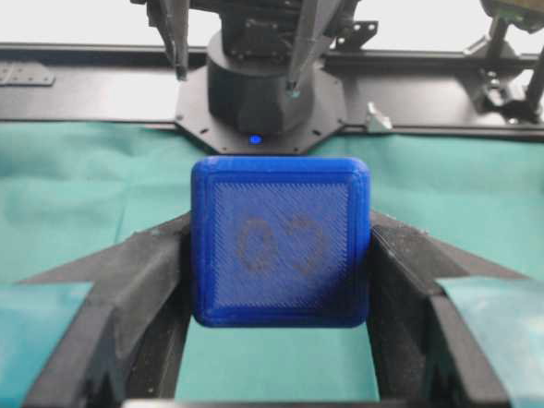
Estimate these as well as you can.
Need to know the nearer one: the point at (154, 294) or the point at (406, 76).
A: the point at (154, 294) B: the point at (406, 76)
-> A
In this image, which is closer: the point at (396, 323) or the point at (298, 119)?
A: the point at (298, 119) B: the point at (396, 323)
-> B
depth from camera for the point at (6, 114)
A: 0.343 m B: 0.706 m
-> B
